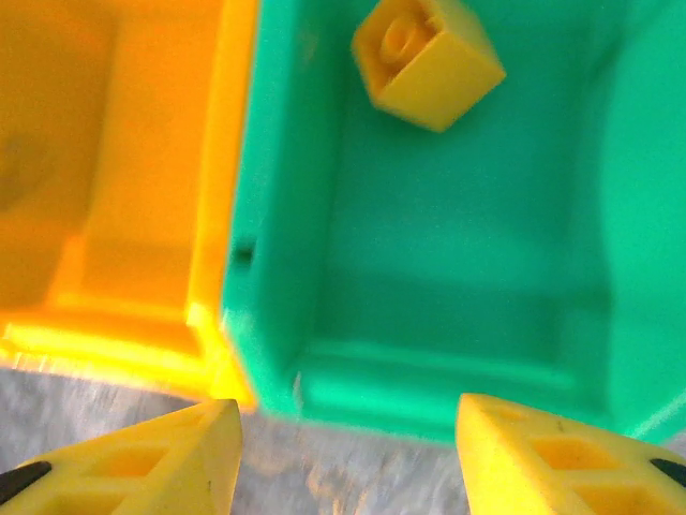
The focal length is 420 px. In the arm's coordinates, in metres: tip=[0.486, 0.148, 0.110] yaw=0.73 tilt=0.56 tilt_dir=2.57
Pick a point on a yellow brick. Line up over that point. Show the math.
Yellow brick: pixel (424, 54)
Going straight down, the gripper lands at: (370, 380)
Offset right in the image ≈ 0.022 m
Offset up in the image ≈ 0.109 m
Image right, in the arm's axes = (cos(yaw), sin(yaw)) = (cos(0.73), sin(0.73)) = (0.745, 0.667)
Image up, in the arm's axes = (-sin(yaw), cos(yaw)) = (-0.667, 0.745)
Move = offset right × image right + offset up × image up = 0.022 × (0.745, 0.667) + 0.109 × (-0.667, 0.745) = (-0.056, 0.096) m
Target = tip + move = (0.486, 0.148) + (-0.056, 0.096) = (0.430, 0.244) m
Distance to move = √((-0.056)² + 0.096²) = 0.111 m
Lined up before the move (within 0.02 m)? 0.111 ≥ 0.02, so no
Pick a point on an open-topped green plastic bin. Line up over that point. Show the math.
Open-topped green plastic bin: pixel (415, 267)
Going straight down, the gripper lands at: (370, 380)
Offset right in the image ≈ 0.016 m
Offset up in the image ≈ 0.038 m
Image right, in the arm's axes = (cos(yaw), sin(yaw)) = (cos(0.73), sin(0.73)) = (0.745, 0.667)
Image up, in the arm's axes = (-sin(yaw), cos(yaw)) = (-0.667, 0.745)
Move = offset right × image right + offset up × image up = 0.016 × (0.745, 0.667) + 0.038 × (-0.667, 0.745) = (-0.013, 0.039) m
Target = tip + move = (0.486, 0.148) + (-0.013, 0.039) = (0.473, 0.187) m
Distance to move = √((-0.013)² + 0.039²) = 0.041 m
Lined up before the move (within 0.02 m)? 0.041 ≥ 0.02, so no
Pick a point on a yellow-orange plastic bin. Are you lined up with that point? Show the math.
Yellow-orange plastic bin: pixel (122, 91)
Going straight down, the gripper lands at: (370, 380)
Offset right in the image ≈ -0.122 m
Offset up in the image ≈ 0.129 m
Image right, in the arm's axes = (cos(yaw), sin(yaw)) = (cos(0.73), sin(0.73)) = (0.745, 0.667)
Image up, in the arm's axes = (-sin(yaw), cos(yaw)) = (-0.667, 0.745)
Move = offset right × image right + offset up × image up = -0.122 × (0.745, 0.667) + 0.129 × (-0.667, 0.745) = (-0.177, 0.015) m
Target = tip + move = (0.486, 0.148) + (-0.177, 0.015) = (0.309, 0.163) m
Distance to move = √((-0.177)² + 0.015²) = 0.178 m
Lined up (within 0.02 m)? 0.178 ≥ 0.02, so no
